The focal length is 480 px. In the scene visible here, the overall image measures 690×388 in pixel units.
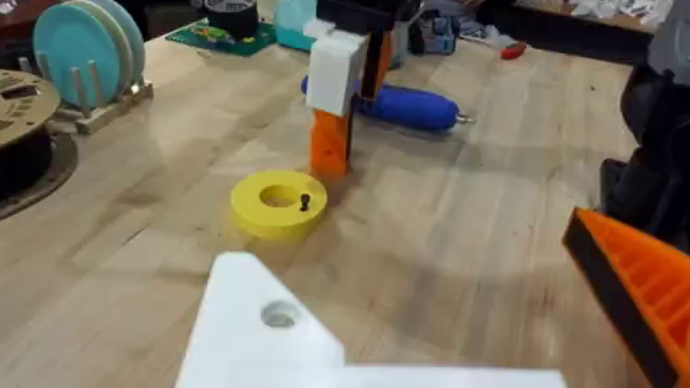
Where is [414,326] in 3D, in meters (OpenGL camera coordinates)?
(0.051, -0.098, -0.358)

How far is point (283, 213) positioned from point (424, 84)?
39.3 centimetres

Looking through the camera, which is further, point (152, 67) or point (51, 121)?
point (152, 67)

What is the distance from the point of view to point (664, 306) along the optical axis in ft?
0.516

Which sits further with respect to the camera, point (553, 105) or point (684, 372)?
point (553, 105)

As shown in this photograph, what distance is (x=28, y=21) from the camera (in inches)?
46.22

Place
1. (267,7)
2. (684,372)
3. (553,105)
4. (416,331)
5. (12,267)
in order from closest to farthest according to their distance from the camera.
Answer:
(684,372) → (416,331) → (12,267) → (553,105) → (267,7)

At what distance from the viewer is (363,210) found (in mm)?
467

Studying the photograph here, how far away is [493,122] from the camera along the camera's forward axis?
0.636 metres

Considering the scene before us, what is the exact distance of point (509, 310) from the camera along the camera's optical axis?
376 mm

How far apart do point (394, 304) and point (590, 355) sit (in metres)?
0.144

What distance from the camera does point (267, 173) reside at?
47.9cm

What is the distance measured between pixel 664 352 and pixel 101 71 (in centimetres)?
59.1

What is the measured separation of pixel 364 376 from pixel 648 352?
0.102 meters

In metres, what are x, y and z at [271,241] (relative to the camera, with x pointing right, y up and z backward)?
(-0.064, -0.041, -0.423)

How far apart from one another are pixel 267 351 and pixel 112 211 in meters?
0.380

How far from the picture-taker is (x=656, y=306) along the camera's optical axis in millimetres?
158

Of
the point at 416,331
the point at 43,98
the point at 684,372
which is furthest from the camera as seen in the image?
the point at 43,98

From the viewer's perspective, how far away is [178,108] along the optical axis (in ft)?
2.031

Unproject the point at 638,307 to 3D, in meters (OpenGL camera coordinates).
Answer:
(0.095, -0.037, -0.157)

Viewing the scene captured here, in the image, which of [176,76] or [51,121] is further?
[176,76]

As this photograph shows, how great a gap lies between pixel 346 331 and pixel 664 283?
220 millimetres

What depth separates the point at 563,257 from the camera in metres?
0.431
